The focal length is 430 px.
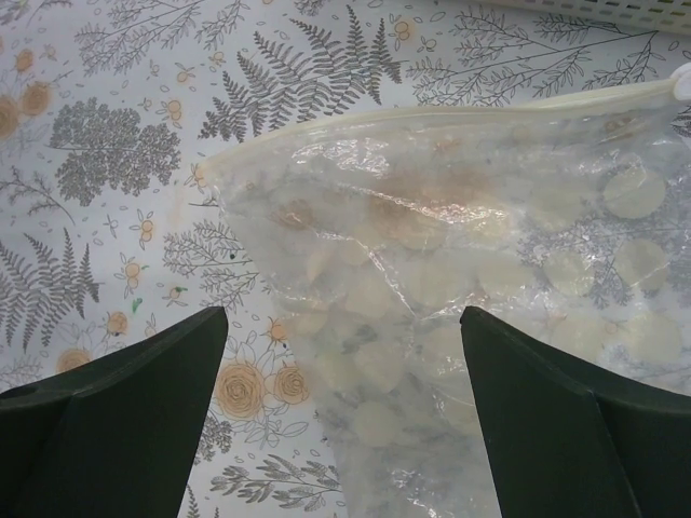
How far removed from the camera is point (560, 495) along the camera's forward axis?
0.265 ft

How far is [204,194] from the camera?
0.320 metres

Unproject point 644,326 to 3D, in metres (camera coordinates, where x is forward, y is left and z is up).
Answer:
(0.245, -0.174, -0.037)

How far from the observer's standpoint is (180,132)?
12.91 inches

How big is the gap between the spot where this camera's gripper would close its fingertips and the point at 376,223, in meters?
0.146

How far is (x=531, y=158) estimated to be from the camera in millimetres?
264

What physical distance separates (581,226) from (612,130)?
61 mm

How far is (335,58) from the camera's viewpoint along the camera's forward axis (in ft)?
0.983

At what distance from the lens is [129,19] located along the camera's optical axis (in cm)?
34.6

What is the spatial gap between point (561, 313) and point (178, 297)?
0.873 ft

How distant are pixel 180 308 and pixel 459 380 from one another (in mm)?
208

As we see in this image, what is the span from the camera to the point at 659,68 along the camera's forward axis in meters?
0.249

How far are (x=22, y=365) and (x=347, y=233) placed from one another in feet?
0.992

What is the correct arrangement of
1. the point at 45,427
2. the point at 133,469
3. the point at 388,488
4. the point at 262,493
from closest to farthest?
the point at 45,427 → the point at 133,469 → the point at 388,488 → the point at 262,493

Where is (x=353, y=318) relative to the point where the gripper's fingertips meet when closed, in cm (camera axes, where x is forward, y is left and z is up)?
(13.8, -0.7, -1.8)

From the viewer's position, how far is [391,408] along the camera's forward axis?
0.278m

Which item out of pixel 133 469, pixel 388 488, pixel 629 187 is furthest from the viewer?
pixel 388 488

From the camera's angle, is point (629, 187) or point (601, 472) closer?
point (601, 472)

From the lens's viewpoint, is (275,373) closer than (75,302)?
Yes

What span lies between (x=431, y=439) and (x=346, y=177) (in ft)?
0.598

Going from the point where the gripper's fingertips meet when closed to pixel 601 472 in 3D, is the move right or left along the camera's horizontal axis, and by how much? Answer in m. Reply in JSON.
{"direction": "right", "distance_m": 0.043}

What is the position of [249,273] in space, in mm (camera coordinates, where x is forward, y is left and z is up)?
(308, 69, -7)

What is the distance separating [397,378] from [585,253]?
0.458 feet

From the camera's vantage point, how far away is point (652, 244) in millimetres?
246

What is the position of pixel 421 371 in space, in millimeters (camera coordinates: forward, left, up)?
(274, -49, -70)

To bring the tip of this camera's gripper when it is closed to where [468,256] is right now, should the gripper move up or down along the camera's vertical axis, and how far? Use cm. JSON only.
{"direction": "up", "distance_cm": 2.4}

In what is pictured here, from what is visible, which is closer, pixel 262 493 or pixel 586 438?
pixel 586 438
